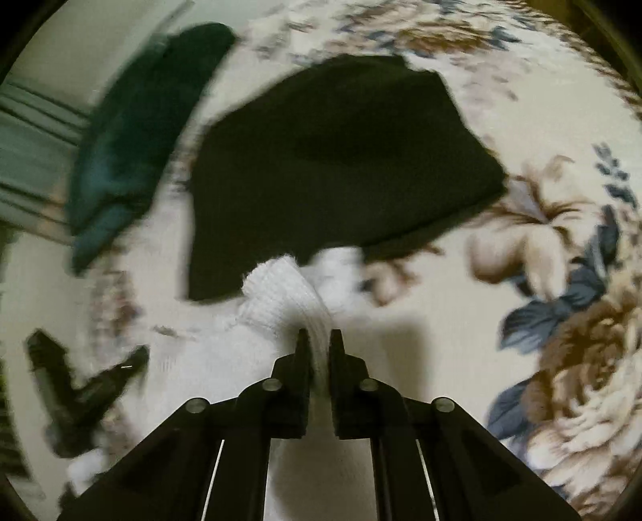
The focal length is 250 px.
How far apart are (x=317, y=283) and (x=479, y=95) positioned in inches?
7.18

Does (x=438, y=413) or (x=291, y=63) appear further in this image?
(x=291, y=63)

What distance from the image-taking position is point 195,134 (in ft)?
1.072

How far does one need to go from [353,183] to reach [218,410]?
0.418 ft

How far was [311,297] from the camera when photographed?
12.9 cm

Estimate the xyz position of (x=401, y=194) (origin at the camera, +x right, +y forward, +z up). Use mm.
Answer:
(43, 118, 40)

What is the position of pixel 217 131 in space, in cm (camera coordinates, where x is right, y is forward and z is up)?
(-10.8, 21.4, 14.9)

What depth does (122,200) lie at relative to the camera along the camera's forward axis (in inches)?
12.08

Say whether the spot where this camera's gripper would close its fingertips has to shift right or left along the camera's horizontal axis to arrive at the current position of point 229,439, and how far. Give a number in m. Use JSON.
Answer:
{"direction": "left", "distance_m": 0.026}

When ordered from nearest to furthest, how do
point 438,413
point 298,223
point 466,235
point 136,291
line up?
point 438,413 < point 466,235 < point 298,223 < point 136,291

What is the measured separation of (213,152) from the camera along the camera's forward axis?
208mm

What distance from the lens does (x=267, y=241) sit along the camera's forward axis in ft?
0.512

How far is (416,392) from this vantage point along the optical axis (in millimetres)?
109

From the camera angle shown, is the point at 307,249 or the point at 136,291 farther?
the point at 136,291

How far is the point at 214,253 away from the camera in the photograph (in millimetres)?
181

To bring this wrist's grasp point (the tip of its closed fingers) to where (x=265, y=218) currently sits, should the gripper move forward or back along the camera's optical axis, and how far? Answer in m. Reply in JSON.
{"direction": "forward", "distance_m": 0.031}

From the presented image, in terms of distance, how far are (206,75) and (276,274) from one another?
0.622 m

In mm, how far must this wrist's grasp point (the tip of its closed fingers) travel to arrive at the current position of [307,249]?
51

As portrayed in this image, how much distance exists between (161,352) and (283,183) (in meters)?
0.234

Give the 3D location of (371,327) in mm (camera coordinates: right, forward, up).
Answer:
(28, 127, -30)

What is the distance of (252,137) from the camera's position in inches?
7.23

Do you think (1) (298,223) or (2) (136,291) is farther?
(2) (136,291)

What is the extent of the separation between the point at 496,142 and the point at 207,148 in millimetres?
258

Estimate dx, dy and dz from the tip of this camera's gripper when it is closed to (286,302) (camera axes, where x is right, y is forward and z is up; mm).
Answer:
(-19, 2, 20)

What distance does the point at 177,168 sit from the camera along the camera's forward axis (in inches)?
12.60

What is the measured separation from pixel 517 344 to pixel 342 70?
0.688 ft

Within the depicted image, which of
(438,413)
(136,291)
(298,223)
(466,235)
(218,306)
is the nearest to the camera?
(438,413)
